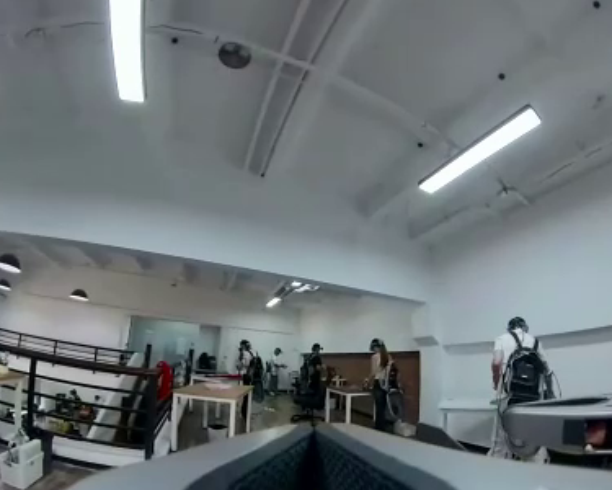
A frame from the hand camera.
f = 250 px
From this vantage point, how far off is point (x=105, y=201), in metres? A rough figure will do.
2.35 m

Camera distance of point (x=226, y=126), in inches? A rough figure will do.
110 in

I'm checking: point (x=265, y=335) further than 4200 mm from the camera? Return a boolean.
true

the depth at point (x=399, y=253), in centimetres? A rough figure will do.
370 cm

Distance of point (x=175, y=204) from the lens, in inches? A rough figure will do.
104 in

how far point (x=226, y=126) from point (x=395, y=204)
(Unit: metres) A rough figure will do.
2.33 m

